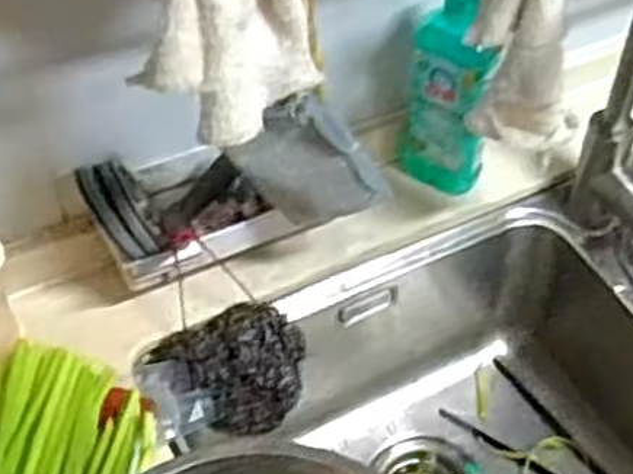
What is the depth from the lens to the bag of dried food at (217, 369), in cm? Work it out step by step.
Opposite edges: (177, 331), (276, 429)
Real size across the view ≈ 11.5 cm
Size in pixels = √((276 - 177)² + (429 - 331)²) = 139 px
Focal length ≈ 930 px
Distance from the camera = focal length × real size / size in pixels = 930 × 11.5 / 139 = 76.9 cm
